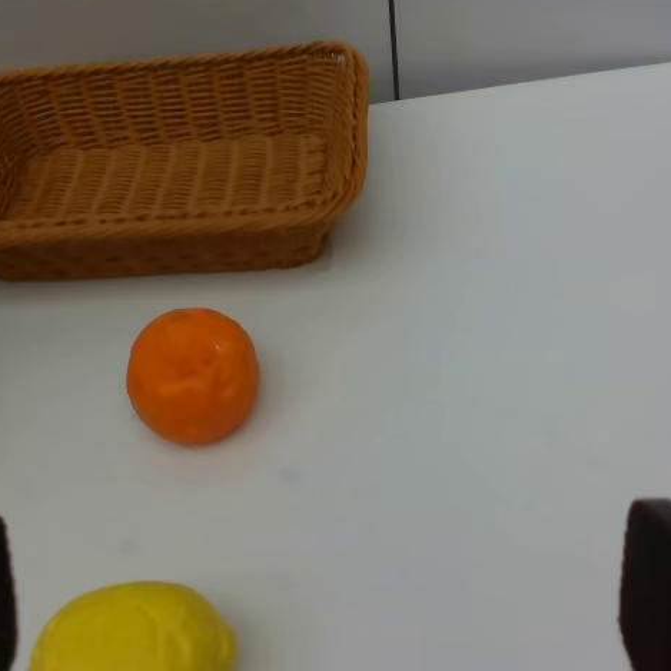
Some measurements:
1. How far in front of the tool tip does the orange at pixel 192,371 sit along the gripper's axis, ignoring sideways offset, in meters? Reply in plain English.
The fingertips would come level with the orange at pixel 192,371 after a forward move of 0.305 meters.
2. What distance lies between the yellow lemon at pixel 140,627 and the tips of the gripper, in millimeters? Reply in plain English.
Measured at the fingertips, my distance to the yellow lemon at pixel 140,627 is 249 millimeters.
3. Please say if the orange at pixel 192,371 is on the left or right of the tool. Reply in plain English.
With respect to the fingers, the orange at pixel 192,371 is located on the left.
